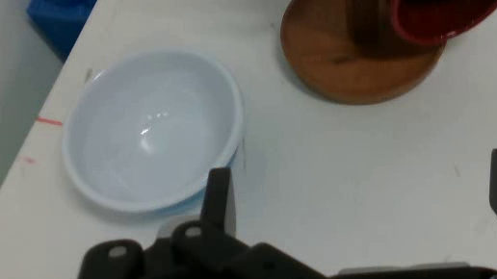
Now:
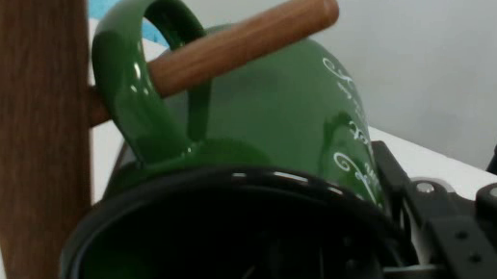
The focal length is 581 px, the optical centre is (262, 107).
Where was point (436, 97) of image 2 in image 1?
out of view
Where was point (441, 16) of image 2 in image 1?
out of view
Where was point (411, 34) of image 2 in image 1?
out of view
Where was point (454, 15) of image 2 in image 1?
out of view
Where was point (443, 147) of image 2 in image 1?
out of view
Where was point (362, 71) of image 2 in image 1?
out of view
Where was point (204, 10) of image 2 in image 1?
out of view
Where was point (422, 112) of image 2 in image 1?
out of view
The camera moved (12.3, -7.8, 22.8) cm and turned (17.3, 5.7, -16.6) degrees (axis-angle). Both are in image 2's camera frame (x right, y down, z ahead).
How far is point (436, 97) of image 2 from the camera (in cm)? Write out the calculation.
Match in image 1: out of view, so can't triangulate
Depth ≈ 97.5 cm
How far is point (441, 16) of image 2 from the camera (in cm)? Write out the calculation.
Match in image 1: out of view, so can't triangulate
Depth ≈ 88.2 cm
